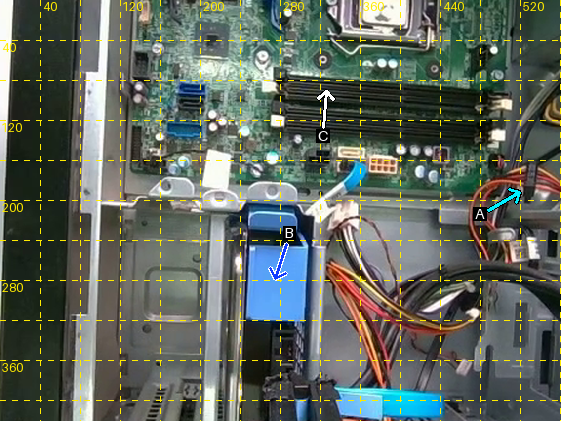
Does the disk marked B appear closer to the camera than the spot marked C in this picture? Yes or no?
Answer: Yes.
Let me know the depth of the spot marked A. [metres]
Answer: 0.307
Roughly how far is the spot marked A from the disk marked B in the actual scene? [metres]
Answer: 0.212
